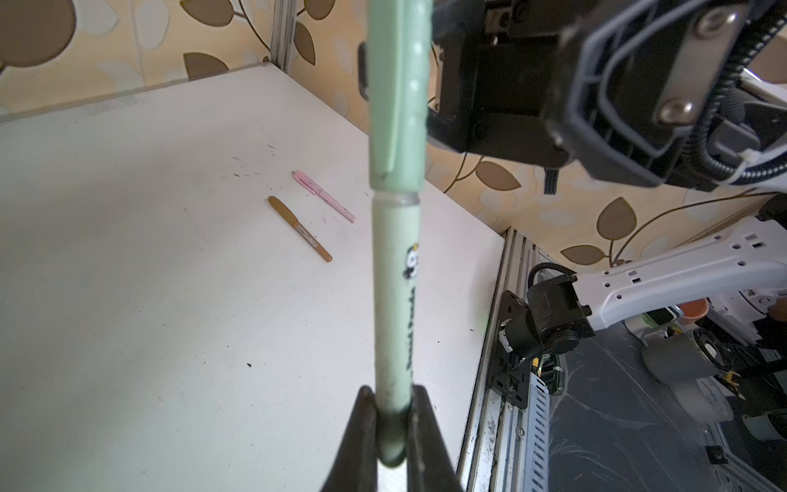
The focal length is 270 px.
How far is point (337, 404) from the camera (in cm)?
32.6
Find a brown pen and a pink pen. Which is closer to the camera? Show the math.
Brown pen: at (280, 207), depth ≈ 43.9 cm
Pink pen: at (301, 178), depth ≈ 49.6 cm
Comparison: 43.9 < 49.6
Closer: brown pen
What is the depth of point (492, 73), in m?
0.13
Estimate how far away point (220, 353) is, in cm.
30.6
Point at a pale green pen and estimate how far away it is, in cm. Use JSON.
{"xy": [400, 19], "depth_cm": 5.0}
